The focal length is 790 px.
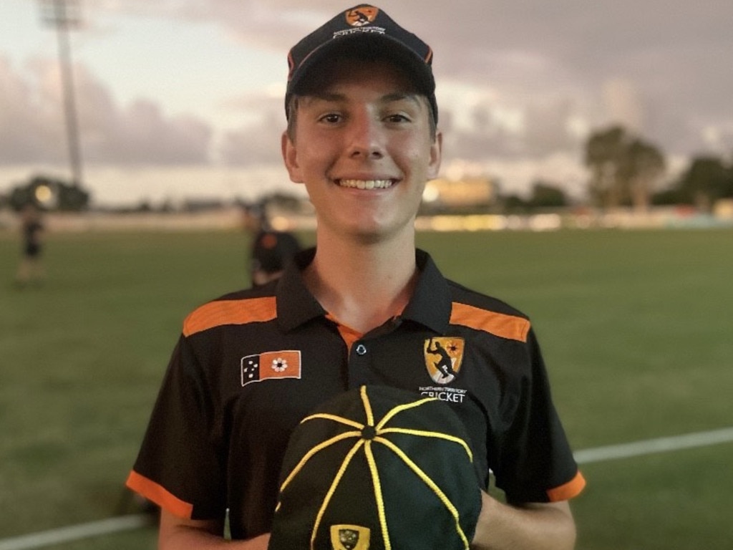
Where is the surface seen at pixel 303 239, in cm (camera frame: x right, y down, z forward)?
(-286, -160, 3559)

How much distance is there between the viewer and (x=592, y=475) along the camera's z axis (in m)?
5.34

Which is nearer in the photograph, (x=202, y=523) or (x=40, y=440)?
(x=202, y=523)

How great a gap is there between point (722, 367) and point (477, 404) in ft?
25.4

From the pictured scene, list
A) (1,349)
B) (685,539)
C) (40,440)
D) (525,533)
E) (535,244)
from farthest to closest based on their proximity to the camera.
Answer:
(535,244), (1,349), (40,440), (685,539), (525,533)

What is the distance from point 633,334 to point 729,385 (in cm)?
296

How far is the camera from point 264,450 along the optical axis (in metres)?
1.78

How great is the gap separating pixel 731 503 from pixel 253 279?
380cm

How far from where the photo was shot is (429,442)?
1334mm

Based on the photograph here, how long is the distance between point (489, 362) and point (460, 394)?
0.13 metres

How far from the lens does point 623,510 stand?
15.6ft

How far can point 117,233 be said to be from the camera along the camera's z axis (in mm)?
54219

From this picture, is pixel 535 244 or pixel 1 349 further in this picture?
pixel 535 244

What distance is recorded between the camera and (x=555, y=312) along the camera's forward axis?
41.9 feet

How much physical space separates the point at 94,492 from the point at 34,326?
7.83 m

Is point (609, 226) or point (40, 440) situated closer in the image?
point (40, 440)

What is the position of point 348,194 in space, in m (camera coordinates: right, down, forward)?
(-0.04, -0.18, 1.73)

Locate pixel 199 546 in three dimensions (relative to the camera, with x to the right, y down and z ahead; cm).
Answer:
(-39, 63, 183)

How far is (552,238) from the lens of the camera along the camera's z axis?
39.7 m

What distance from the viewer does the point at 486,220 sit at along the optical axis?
221 feet

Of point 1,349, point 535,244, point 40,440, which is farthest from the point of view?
point 535,244

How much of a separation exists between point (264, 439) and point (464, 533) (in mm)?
573

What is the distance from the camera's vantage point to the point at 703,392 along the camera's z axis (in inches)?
295
